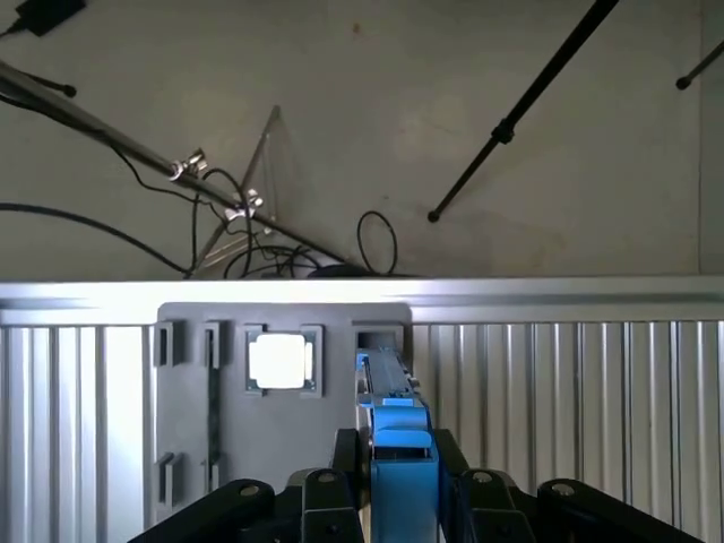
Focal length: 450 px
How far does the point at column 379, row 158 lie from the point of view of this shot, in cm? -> 123.3 cm, roughly.
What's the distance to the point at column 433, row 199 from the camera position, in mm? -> Looks like 1228 mm.
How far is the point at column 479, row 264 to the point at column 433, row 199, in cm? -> Roughly 21.6 cm in a straight line.
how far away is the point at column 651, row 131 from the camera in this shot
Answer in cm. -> Roughly 122.5 cm.
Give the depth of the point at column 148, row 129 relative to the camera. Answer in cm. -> 124.2 cm.
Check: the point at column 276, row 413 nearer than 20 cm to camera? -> no
